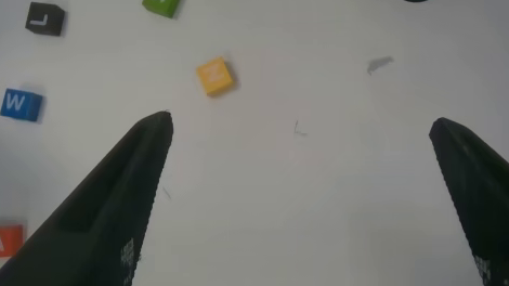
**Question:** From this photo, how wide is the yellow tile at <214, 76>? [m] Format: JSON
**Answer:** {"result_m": 0.029}

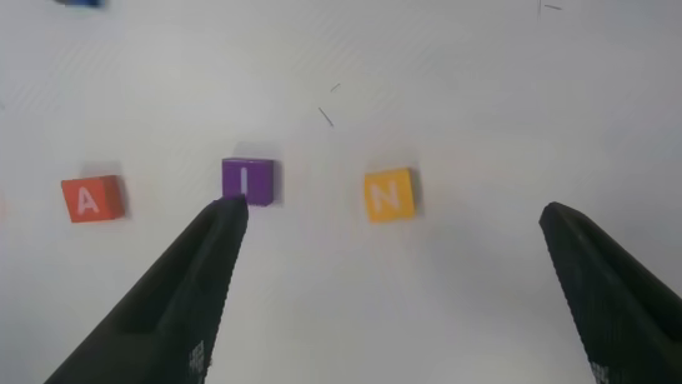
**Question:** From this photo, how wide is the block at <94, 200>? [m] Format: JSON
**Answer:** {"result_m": 0.034}

